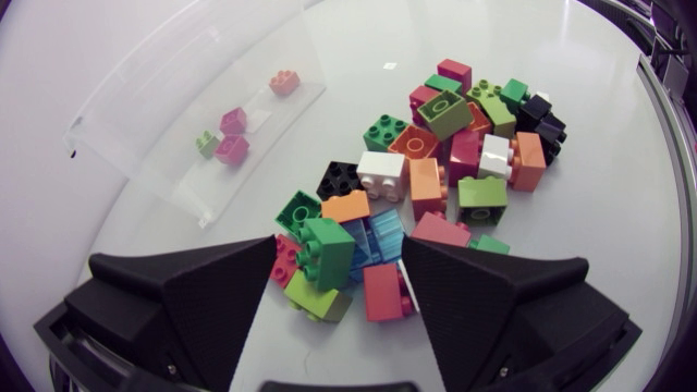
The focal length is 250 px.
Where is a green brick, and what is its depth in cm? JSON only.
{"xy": [325, 256], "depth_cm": 12.2}
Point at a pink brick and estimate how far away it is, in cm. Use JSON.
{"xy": [231, 151], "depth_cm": 22.8}
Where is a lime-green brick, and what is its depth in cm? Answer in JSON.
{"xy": [447, 113], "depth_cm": 15.4}
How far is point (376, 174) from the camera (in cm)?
16.8
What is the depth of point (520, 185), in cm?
14.5
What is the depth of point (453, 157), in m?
0.152
